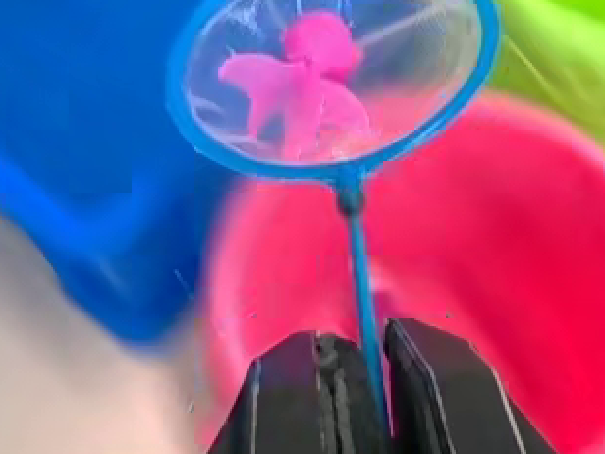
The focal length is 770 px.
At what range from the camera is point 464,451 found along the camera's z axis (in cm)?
6.3

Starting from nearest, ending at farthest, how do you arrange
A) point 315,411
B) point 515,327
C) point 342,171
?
point 315,411
point 342,171
point 515,327

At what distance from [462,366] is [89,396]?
8.56 inches

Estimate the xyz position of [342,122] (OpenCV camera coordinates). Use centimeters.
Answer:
(0.9, -2.2, 17.0)

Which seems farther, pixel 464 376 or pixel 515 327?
pixel 515 327

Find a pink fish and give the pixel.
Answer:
[295, 89]

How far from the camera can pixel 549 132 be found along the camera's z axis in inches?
8.00

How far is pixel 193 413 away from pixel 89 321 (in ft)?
0.173

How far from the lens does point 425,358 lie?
75mm

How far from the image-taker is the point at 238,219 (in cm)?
19.0

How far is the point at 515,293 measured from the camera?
0.239 m

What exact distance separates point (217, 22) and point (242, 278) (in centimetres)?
6.2

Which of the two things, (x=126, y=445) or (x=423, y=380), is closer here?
(x=423, y=380)

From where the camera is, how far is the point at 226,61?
0.184 m

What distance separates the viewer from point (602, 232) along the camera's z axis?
205 mm

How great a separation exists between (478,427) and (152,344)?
0.722ft

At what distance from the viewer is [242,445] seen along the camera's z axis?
0.214 feet

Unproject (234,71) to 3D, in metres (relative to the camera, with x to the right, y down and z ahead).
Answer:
(-0.016, -0.036, 0.182)
